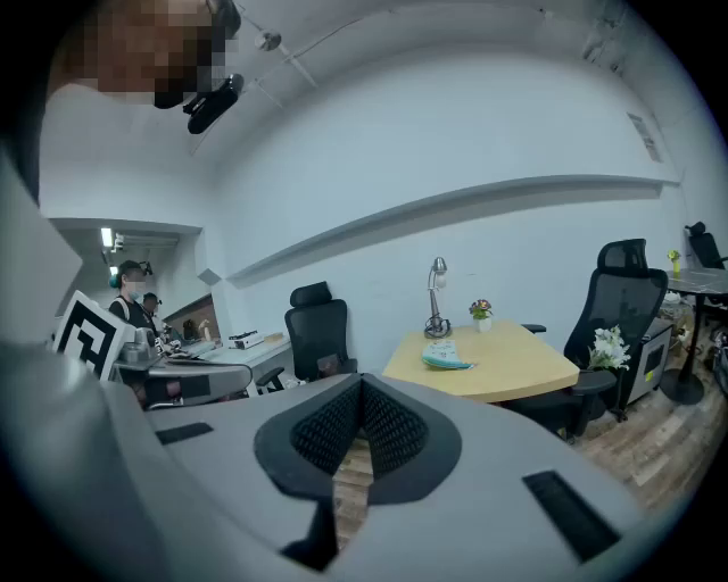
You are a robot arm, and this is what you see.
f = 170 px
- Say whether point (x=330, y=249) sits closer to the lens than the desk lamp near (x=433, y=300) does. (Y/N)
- N
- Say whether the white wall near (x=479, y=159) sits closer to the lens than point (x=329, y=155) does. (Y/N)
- Y
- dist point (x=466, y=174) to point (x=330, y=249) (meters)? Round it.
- about 1.07 m
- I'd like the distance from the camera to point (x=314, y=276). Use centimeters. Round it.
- about 139 cm
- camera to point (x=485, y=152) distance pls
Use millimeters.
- about 745 mm
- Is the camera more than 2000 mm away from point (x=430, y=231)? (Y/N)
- N
